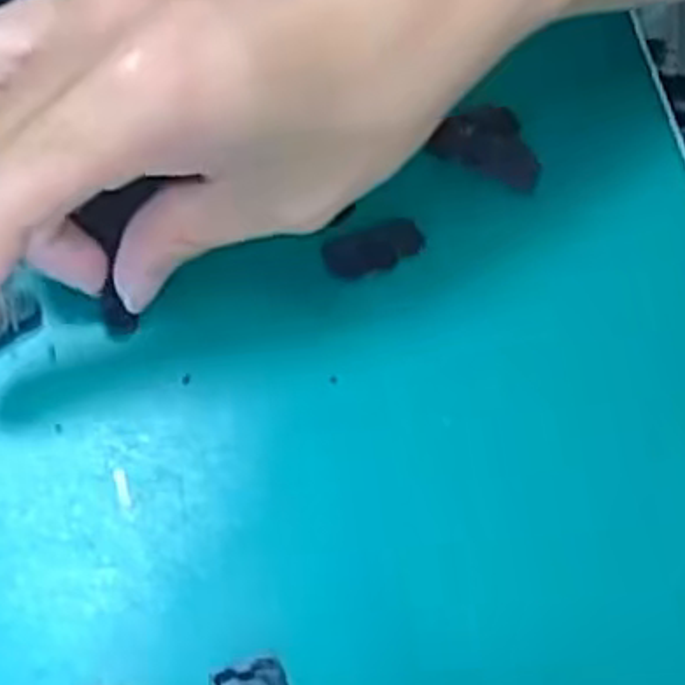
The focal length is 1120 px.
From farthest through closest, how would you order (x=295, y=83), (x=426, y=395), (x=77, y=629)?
(x=426, y=395) → (x=77, y=629) → (x=295, y=83)

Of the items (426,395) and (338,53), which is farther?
(426,395)

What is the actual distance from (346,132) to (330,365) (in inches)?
2.99

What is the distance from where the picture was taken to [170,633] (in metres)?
0.274

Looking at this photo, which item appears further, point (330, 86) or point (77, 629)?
point (77, 629)

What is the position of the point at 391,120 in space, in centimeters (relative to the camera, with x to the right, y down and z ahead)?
(1.1, -5.0, 25.7)

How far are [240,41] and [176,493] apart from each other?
0.119 m

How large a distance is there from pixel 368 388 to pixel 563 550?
0.212 ft

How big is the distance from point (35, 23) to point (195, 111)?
5.7cm

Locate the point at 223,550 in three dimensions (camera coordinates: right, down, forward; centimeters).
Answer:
(-3.1, 5.3, 28.5)

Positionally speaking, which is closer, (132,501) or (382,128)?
(382,128)

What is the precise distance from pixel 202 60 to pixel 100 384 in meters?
0.105

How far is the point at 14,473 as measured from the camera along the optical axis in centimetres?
28.8

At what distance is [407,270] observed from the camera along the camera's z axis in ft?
1.047

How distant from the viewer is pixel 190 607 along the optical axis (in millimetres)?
278

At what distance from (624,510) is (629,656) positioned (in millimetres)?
36

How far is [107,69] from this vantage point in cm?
23.1

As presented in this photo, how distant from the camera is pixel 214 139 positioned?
241mm

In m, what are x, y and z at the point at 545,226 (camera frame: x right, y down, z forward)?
(0.057, -0.033, 0.326)

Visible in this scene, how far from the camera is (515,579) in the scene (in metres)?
0.292

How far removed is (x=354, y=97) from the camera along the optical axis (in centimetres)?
24.8

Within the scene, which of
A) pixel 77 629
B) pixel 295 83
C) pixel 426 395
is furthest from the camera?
pixel 426 395

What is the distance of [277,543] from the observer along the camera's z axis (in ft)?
0.945
